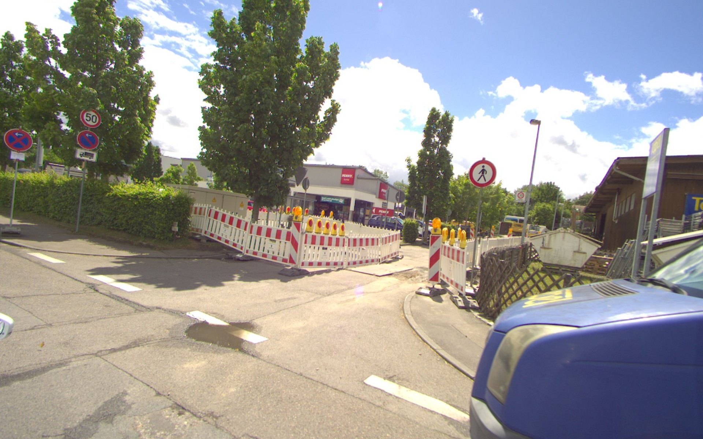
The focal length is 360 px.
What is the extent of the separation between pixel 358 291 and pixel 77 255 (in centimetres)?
704

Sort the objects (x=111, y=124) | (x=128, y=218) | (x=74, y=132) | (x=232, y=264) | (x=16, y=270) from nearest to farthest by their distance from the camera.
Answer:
(x=16, y=270), (x=232, y=264), (x=128, y=218), (x=74, y=132), (x=111, y=124)

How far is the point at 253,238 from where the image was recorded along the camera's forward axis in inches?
499

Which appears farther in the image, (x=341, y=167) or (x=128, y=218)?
(x=341, y=167)

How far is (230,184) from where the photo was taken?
1190 cm

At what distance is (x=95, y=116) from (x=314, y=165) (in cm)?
4009

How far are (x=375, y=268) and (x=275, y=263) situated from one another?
3.08 m

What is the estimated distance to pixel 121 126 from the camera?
44.7ft

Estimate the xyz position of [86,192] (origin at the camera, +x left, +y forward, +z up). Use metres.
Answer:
(9.52, 12.88, 1.28)

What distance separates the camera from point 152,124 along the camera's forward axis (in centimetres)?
1552

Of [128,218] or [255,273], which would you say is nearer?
[255,273]

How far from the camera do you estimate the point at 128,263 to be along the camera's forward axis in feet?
27.8

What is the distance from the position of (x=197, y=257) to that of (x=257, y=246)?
2763mm

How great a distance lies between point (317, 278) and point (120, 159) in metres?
10.8

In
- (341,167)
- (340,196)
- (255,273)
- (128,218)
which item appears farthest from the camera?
(341,167)

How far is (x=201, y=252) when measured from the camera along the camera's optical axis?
34.2 ft

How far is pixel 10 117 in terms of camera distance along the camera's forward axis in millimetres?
17880

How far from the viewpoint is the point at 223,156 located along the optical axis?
43.0ft

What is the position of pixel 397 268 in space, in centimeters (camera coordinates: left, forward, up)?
(-147, 1185, -124)

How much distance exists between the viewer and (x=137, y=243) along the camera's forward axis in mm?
10885

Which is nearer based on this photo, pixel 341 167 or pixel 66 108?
pixel 66 108

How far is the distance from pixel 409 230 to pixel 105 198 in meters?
16.3

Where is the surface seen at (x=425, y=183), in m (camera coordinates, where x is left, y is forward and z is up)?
(-5.11, 25.61, 3.15)
